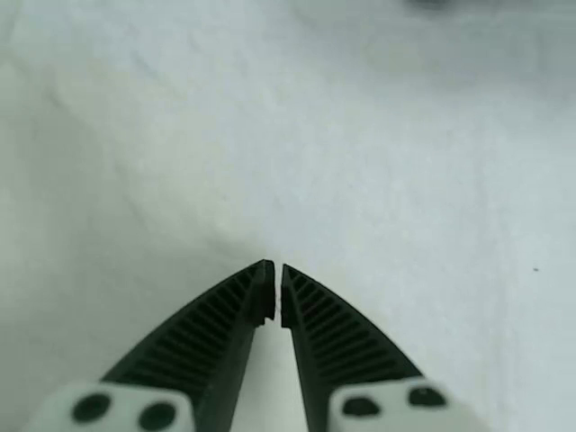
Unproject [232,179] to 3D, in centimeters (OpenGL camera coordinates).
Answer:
(-2.3, 1.3, -14.7)

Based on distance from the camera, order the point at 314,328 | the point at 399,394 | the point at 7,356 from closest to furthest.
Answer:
1. the point at 399,394
2. the point at 314,328
3. the point at 7,356

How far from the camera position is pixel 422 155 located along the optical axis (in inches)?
5.91

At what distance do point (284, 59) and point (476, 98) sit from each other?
0.242 ft

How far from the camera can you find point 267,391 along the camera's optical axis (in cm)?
13.7

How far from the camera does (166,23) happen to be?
0.509ft

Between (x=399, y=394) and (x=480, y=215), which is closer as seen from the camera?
(x=399, y=394)

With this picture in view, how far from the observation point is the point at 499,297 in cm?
14.3

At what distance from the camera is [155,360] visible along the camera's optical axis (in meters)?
0.088

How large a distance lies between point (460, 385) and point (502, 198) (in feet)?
0.222

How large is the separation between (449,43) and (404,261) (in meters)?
0.086

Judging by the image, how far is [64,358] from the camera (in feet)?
0.450

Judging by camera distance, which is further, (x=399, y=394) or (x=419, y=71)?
(x=419, y=71)

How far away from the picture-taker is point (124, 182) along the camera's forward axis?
0.480ft

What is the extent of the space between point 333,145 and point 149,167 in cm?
6.7

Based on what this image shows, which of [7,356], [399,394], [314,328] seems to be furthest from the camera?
[7,356]

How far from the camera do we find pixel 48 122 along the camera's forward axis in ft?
0.489

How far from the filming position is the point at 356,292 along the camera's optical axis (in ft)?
0.466

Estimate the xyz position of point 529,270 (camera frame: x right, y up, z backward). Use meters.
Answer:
(0.083, -0.019, -0.145)

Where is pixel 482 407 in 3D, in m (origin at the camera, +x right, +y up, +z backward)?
(0.063, -0.064, -0.137)

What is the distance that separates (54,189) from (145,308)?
54mm

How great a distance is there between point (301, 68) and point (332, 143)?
31 mm

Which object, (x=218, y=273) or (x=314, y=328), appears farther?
(x=218, y=273)
